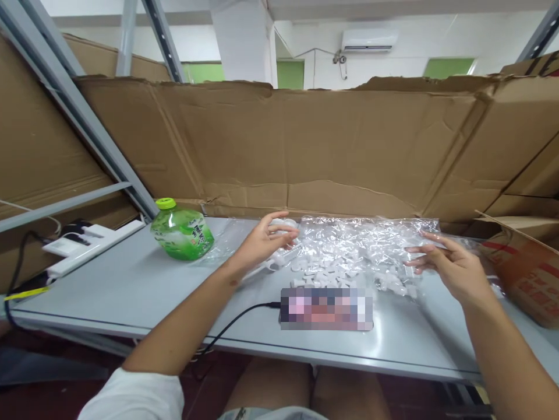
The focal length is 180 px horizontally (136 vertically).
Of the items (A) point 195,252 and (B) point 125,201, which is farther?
(B) point 125,201

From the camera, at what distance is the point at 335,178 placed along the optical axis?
510 millimetres

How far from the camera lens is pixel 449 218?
47.4 centimetres

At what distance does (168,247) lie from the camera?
1.450ft

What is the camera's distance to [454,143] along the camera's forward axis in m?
0.357

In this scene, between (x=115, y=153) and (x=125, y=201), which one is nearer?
(x=115, y=153)

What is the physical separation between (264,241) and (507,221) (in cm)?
57.0

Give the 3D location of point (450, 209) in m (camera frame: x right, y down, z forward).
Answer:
(0.476, 0.000, 0.454)

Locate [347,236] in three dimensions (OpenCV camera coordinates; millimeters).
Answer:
(184, 93, 476)

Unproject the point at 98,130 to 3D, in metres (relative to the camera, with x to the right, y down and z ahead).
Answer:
(-0.440, -0.258, 0.511)

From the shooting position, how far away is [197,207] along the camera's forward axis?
2.174 ft

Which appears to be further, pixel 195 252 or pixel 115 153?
pixel 115 153

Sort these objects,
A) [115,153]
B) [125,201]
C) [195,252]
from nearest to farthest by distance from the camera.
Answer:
[195,252], [115,153], [125,201]

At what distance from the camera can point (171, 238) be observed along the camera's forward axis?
1.352ft

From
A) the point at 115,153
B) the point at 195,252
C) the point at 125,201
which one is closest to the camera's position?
the point at 195,252

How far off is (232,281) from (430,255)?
0.307m

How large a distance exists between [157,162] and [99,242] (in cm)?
31.4

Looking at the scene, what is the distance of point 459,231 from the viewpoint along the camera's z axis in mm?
503

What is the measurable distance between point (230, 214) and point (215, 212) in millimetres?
52

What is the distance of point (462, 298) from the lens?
0.231 metres

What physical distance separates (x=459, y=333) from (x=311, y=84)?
149.15 inches

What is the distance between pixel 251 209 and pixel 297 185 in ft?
0.614

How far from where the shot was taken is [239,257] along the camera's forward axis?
284mm
